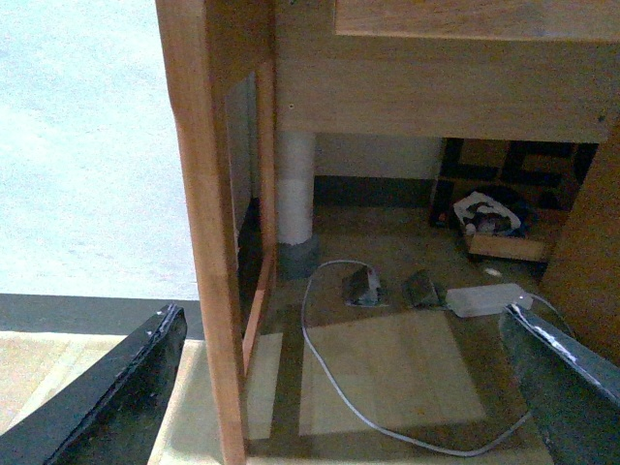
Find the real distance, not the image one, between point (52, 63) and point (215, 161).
approximately 400mm
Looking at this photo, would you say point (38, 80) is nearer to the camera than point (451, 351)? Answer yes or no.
yes
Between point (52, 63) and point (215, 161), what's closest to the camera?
point (215, 161)
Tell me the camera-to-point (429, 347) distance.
approximately 819mm
